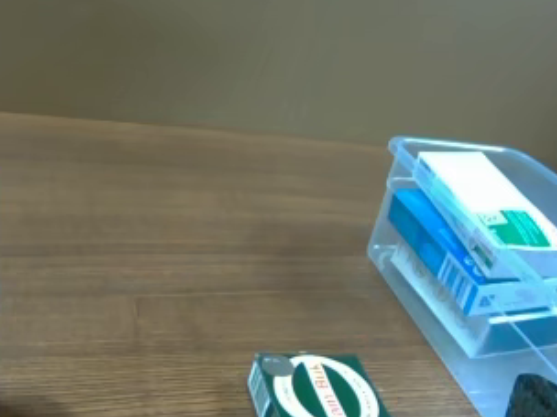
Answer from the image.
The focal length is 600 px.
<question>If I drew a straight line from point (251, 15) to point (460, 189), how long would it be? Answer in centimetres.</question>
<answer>29.4 cm.</answer>
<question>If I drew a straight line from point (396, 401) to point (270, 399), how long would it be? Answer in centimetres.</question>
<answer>9.5 cm.</answer>
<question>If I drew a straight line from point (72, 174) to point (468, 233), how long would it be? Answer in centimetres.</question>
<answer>31.5 cm.</answer>
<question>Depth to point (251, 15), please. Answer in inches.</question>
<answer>23.0 in.</answer>
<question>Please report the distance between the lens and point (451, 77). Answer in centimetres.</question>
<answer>69.8 cm.</answer>
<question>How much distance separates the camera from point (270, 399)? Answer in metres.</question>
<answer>0.305 m.</answer>
